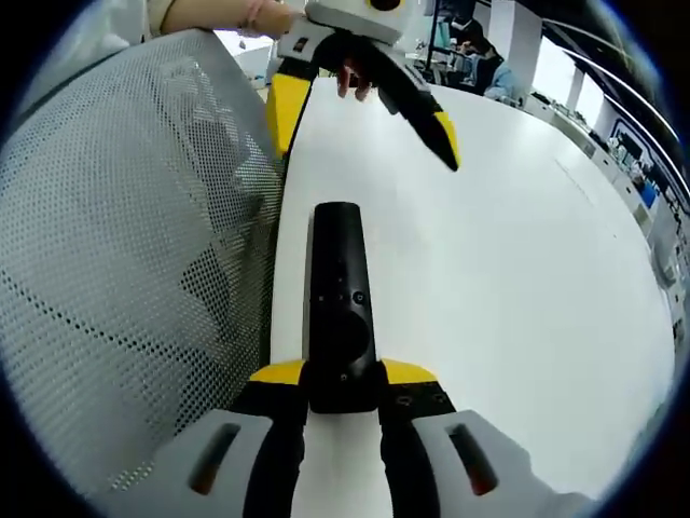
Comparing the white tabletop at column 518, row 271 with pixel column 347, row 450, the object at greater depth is the white tabletop at column 518, row 271.
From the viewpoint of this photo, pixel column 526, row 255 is 17.1 cm away.
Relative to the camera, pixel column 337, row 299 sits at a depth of 13.7 cm.
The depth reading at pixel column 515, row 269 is 16.2 cm.
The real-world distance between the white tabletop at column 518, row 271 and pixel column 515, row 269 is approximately 0.3 cm.
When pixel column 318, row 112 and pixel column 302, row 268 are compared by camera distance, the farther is pixel column 318, row 112.
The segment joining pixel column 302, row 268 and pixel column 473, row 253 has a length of 14.3 cm.
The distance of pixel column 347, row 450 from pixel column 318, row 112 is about 45.8 cm.
